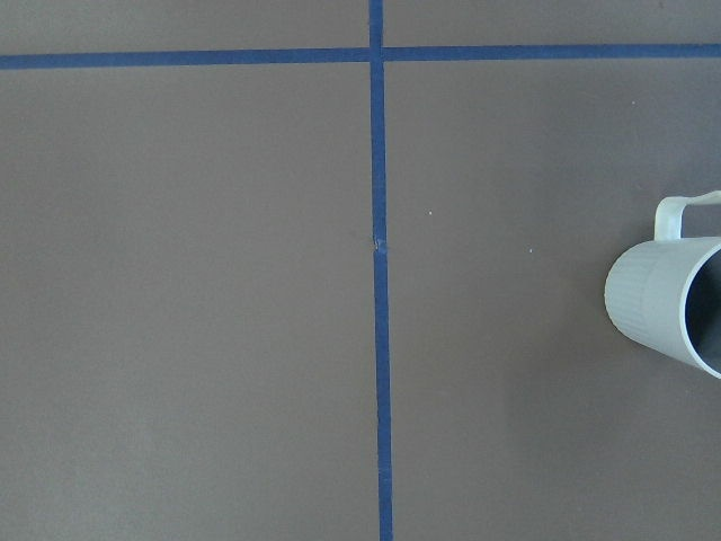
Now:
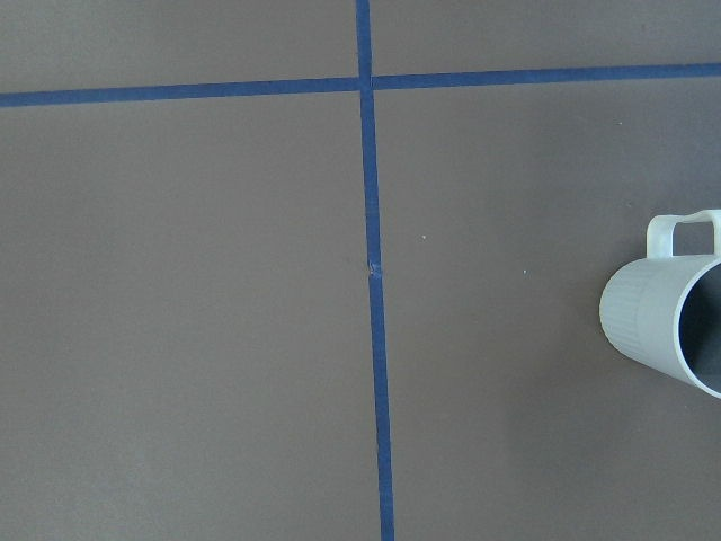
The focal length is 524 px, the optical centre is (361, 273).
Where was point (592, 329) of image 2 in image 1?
[596, 311]
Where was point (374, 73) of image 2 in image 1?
[385, 45]
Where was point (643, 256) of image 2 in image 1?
[651, 238]
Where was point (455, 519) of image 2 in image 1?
[454, 495]
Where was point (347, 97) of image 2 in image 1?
[357, 68]
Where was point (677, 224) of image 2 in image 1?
[686, 206]
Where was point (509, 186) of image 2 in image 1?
[519, 164]
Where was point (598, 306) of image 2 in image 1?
[604, 287]
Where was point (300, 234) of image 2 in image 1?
[305, 207]
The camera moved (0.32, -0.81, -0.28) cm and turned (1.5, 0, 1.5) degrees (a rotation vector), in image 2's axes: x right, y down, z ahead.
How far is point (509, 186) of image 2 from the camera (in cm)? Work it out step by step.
Same point in image 1: (519, 164)
Lens distortion: small
Corrected for the turn = (519, 164) rotated by (-1.5, 0, -1.5) degrees = (515, 174)
Disparity in y = 174 - 186 = -12 px
Pixels from centre = 174 - 273 = -99 px
Depth = (focal length * move down - pixels from centre * move ahead) / disparity = (524 * (-0.81) - (-99) * (-0.28)) / (-12) = (-424.44 - 27.72) / (-12) = -452.16 / (-12) = 37.7 cm
